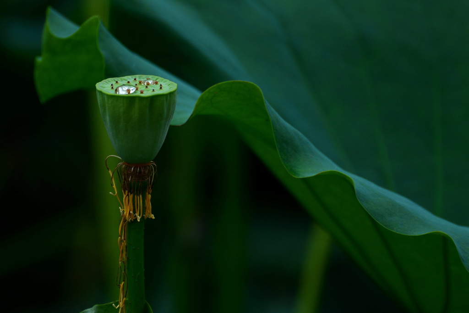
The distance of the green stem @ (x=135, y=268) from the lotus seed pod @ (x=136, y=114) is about 5.0 inches.
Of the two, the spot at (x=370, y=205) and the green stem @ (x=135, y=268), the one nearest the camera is the green stem @ (x=135, y=268).
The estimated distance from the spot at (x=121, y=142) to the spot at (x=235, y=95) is 7.7 inches.
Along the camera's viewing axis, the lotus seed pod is 23.0 inches out.
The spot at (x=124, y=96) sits 22.8 inches from the camera.
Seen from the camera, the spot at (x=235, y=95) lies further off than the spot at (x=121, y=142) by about 6.6 inches.
